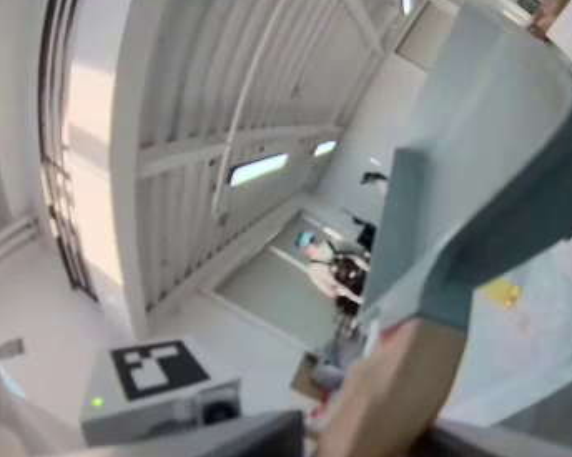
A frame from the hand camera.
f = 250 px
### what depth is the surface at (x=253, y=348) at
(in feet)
around 10.0 feet

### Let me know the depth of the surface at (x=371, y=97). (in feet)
around 16.0 feet

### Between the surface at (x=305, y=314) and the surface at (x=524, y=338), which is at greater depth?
the surface at (x=305, y=314)

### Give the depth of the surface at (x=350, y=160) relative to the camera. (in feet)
around 17.2 feet

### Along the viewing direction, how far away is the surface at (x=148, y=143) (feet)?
around 6.3 feet

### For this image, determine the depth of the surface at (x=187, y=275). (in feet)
around 11.6 feet

